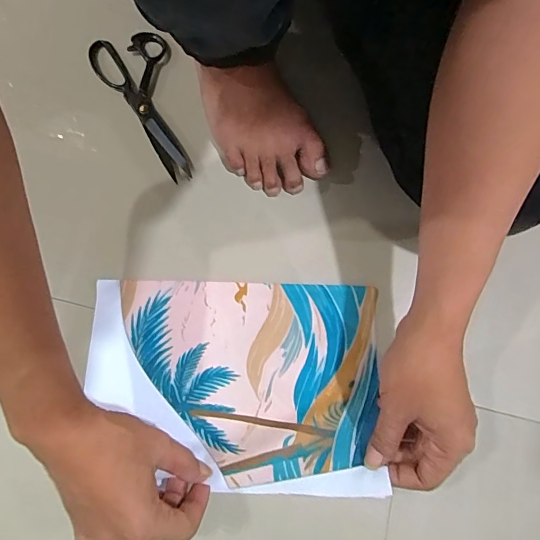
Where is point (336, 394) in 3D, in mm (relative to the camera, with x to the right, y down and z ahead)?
(64, 122, 420)

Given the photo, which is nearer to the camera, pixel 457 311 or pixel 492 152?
pixel 492 152

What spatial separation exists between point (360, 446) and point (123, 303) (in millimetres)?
270

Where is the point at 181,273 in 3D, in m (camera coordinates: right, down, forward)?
(-0.095, 0.003, 0.436)

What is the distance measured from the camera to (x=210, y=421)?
1.339 feet

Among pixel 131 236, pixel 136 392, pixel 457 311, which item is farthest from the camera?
pixel 131 236

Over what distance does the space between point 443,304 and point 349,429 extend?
16.3 centimetres

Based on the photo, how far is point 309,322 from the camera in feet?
1.437

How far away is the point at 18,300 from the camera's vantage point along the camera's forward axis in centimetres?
27.1

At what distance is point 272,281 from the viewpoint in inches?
17.33

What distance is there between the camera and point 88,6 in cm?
52.6

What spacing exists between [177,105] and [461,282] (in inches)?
14.67

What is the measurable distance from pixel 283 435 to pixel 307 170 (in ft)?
0.915

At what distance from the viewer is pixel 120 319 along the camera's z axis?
1.387 ft

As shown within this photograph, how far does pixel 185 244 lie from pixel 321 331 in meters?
0.171

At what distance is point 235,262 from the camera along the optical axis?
0.445 metres

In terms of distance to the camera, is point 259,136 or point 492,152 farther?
point 259,136

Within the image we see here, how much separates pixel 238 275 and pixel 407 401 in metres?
0.200

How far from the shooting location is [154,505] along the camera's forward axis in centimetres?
29.8

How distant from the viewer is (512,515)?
432 millimetres

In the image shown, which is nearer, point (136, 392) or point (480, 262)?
point (480, 262)

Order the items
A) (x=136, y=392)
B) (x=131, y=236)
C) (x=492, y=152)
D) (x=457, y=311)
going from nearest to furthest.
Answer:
(x=492, y=152) < (x=457, y=311) < (x=136, y=392) < (x=131, y=236)

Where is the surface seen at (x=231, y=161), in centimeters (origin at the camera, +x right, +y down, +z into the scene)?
(-4.5, -12.5, 46.5)
